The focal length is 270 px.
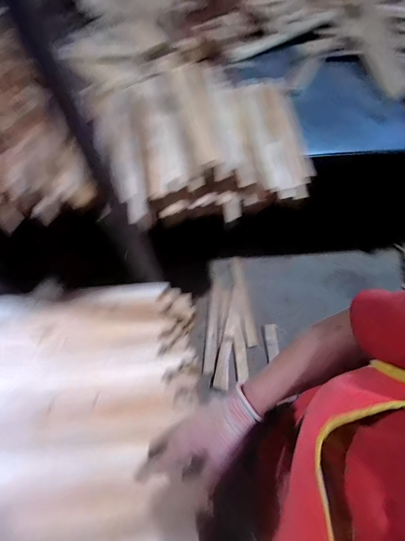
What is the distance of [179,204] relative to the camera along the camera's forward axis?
28.47 inches

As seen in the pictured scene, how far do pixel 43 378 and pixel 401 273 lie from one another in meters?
1.761

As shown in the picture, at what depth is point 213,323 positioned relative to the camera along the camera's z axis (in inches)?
55.61

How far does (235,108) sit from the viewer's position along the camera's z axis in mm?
883

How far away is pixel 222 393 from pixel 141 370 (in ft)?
2.688

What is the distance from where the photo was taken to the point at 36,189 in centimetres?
72.9

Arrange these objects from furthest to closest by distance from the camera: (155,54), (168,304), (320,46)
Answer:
1. (320,46)
2. (155,54)
3. (168,304)

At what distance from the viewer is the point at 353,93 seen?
1.204 metres

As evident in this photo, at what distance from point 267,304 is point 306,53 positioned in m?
1.225

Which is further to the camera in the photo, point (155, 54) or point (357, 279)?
point (357, 279)

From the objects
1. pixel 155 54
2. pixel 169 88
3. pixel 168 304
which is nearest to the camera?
pixel 168 304

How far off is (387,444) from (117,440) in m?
0.463

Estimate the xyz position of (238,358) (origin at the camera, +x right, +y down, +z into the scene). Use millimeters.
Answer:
(186, 447, 1378)

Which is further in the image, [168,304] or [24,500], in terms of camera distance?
[168,304]

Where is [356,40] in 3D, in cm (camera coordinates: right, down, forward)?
(66.2, -98.6, 116.2)

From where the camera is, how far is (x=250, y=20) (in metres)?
1.259

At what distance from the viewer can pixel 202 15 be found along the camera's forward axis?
106.9 cm

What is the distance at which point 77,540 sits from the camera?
41.4 centimetres

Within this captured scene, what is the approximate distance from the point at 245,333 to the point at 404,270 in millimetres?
982

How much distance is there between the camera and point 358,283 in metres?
1.517

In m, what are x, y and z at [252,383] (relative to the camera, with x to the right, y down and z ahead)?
(0.074, 0.167, 0.399)

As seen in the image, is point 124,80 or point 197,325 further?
point 197,325

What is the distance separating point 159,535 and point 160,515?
2.3cm
